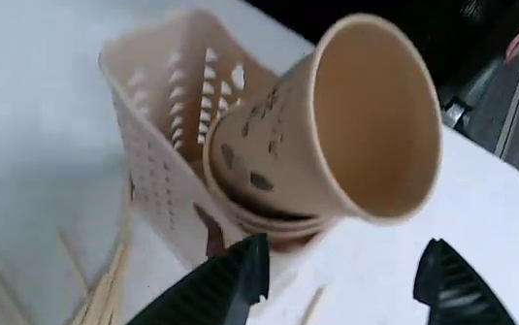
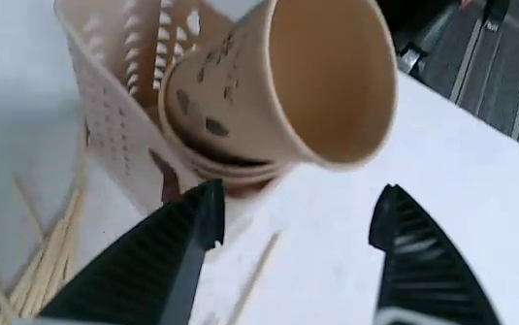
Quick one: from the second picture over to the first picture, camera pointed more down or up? Up
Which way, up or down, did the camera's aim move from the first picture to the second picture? Down
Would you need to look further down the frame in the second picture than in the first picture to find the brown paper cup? No
